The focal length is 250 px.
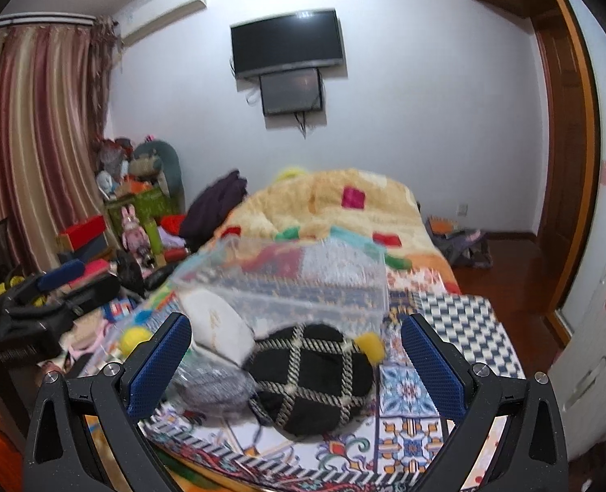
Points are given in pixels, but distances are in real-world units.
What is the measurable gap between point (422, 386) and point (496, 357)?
0.400 feet

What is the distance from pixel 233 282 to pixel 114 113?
235.7cm

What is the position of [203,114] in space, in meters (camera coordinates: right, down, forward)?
(-0.725, -0.972, 1.565)

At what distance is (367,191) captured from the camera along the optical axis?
0.891m

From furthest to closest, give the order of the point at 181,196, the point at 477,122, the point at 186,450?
the point at 181,196 > the point at 477,122 > the point at 186,450

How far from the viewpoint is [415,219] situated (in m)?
0.844

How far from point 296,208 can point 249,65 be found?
1.186 metres

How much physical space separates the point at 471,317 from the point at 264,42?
5.841 feet

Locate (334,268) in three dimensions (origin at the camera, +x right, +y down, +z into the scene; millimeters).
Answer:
(58, 42, 463)

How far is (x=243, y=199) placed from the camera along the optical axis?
109.6 cm

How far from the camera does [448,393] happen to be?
0.210 feet

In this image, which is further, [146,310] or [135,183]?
[135,183]

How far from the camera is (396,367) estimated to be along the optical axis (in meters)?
0.243

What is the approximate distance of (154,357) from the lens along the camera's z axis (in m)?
0.072

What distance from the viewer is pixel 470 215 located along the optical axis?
1636mm

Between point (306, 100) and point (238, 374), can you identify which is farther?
point (306, 100)

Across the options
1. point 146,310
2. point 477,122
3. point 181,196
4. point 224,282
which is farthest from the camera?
point 181,196

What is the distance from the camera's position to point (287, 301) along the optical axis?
0.250 meters

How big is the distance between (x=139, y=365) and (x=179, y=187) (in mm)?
1994

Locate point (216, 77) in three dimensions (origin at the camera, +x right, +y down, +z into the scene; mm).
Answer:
(-608, -1211, 1426)

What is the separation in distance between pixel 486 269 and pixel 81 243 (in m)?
2.339

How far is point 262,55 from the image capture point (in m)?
1.278

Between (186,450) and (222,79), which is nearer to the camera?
(186,450)
